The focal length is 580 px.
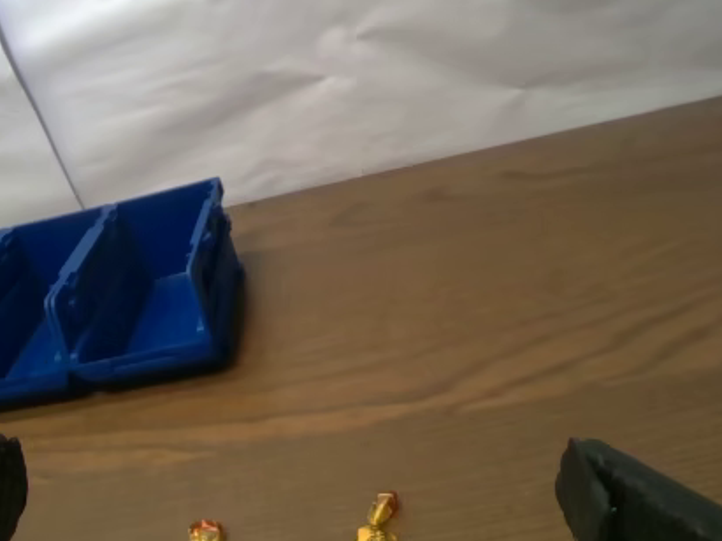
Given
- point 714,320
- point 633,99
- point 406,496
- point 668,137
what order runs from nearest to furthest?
point 406,496, point 714,320, point 668,137, point 633,99

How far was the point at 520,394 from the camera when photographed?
0.324m

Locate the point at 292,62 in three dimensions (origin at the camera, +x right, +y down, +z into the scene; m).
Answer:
(-0.065, -0.196, 0.534)

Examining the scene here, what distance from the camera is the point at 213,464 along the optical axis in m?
0.317

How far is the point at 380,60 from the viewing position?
1.809 ft

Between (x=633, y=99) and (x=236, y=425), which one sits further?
(x=633, y=99)

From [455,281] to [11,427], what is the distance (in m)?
0.327

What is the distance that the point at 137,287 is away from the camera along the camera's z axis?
464 millimetres

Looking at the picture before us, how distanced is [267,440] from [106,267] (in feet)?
0.633

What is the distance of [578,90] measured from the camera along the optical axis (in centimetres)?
58.8

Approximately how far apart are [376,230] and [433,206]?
2.30 inches

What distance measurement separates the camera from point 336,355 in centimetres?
37.8

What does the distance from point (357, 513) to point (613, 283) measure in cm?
22.6

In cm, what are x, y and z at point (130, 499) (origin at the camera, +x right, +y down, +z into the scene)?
(-12.7, 12.7, 30.6)

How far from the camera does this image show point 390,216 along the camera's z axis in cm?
52.6

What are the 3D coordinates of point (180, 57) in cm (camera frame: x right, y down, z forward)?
(-16.9, -19.9, 51.8)

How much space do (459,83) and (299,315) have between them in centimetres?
29.7

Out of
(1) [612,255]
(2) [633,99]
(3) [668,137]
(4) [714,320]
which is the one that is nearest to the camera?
(4) [714,320]

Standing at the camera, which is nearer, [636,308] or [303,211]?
[636,308]

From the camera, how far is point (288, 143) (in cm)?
58.1

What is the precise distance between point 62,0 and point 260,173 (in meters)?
0.241

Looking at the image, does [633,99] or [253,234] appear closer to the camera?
[253,234]

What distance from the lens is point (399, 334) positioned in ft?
1.264
